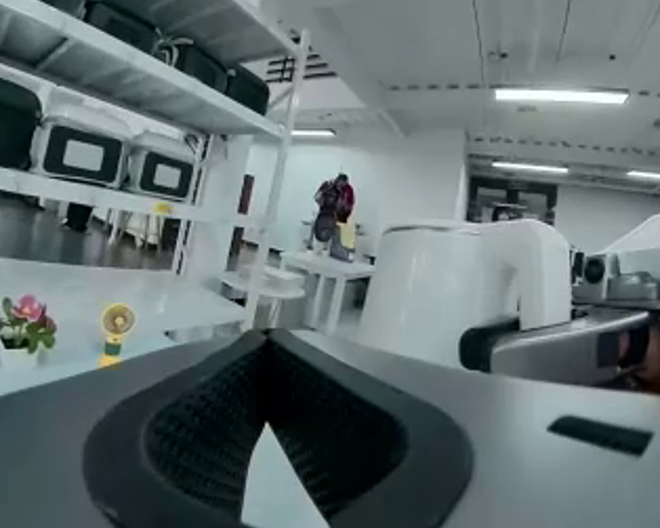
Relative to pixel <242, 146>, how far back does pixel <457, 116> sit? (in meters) 2.66 metres.
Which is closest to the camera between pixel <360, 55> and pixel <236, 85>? Pixel <236, 85>.
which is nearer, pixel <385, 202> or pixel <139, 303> Pixel <139, 303>.
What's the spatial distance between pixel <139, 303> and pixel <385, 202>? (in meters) 4.48 metres.
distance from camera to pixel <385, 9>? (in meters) 2.20 metres.
